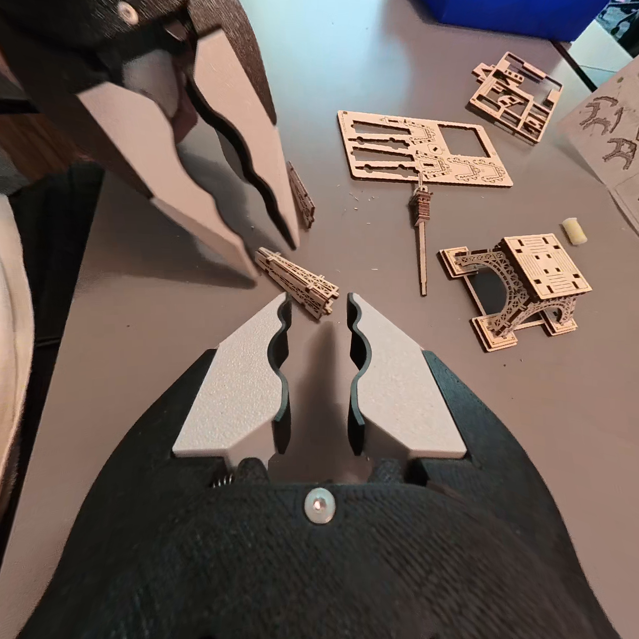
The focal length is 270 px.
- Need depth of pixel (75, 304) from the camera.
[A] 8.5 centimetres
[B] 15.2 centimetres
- [B] 15.2 centimetres
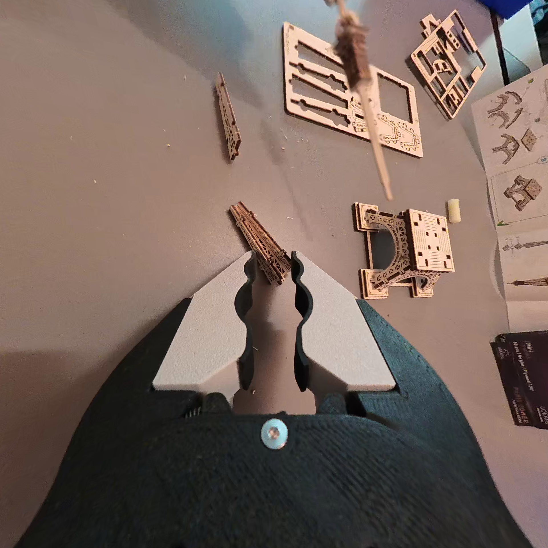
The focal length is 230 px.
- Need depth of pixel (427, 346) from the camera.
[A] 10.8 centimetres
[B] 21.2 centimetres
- [B] 21.2 centimetres
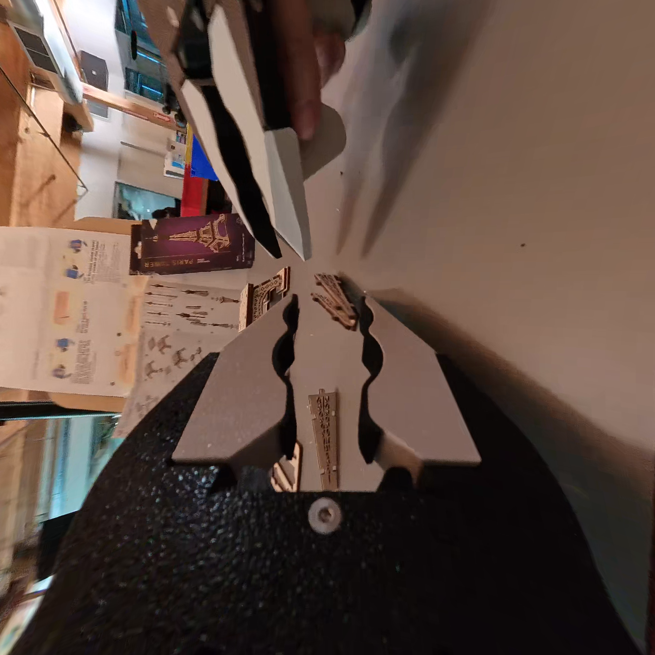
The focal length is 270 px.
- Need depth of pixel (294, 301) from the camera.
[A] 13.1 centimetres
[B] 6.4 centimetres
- [A] 13.1 centimetres
